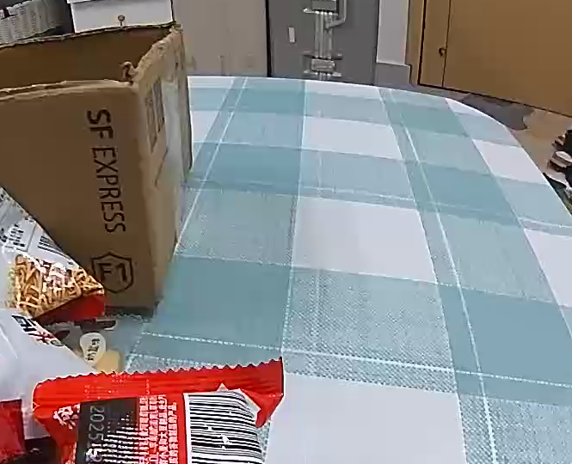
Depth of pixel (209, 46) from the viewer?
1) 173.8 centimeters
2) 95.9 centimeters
1) 173.8 centimeters
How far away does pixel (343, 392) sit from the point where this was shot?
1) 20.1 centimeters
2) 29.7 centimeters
1) 20.1 centimeters
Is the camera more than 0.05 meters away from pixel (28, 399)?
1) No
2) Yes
2) Yes
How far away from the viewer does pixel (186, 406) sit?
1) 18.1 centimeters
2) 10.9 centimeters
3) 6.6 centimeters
2) 10.9 centimeters
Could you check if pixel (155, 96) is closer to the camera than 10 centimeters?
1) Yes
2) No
2) No
